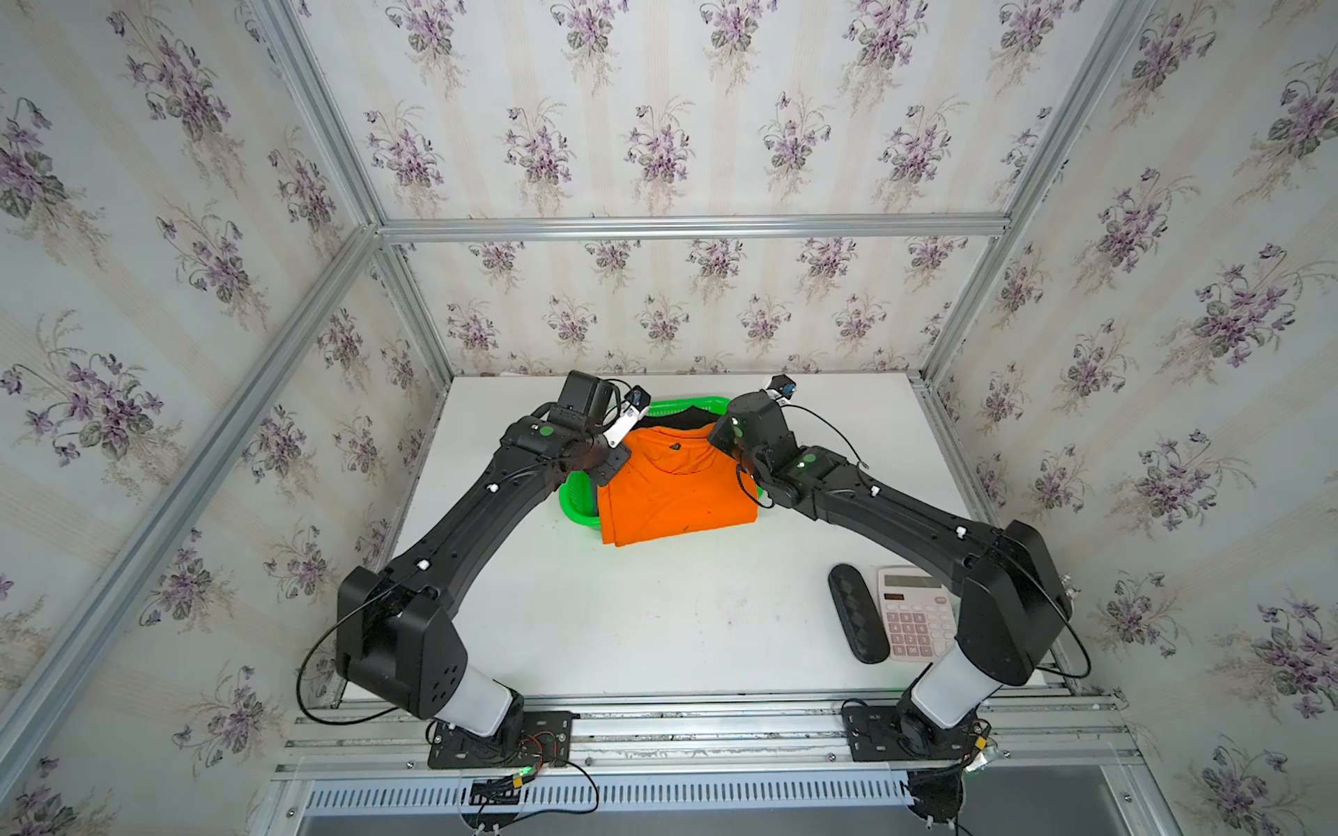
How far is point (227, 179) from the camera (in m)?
0.664
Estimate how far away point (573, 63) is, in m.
0.791
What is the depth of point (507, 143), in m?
0.876
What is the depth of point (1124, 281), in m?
0.774
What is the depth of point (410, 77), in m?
0.788
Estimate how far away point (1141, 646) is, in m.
0.742
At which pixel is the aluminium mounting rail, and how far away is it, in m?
(1093, 729), 0.768 m
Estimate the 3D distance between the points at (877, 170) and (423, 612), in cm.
97.5
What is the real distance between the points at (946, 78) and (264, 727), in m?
1.408
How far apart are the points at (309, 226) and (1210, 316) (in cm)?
129.5
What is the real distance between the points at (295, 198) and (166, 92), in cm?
20.0
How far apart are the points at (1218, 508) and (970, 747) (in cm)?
45.4
